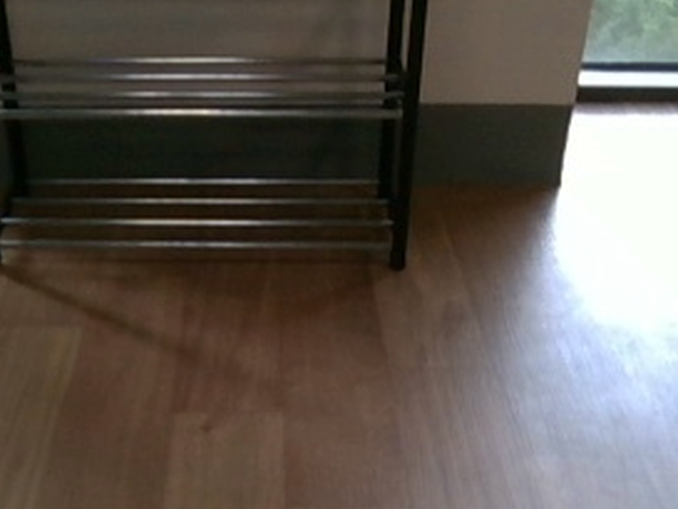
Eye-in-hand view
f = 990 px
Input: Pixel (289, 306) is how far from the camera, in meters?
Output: About 1.165 meters from the camera.
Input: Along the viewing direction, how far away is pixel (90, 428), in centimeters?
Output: Depth: 93.0 centimeters.
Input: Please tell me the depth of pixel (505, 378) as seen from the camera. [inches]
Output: 41.2 inches.
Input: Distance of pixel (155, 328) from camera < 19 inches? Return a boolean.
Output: False
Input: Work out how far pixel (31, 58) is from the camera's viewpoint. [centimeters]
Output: It's 133.8 centimeters away.
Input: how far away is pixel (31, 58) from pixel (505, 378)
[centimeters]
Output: Looks like 77.0 centimeters.
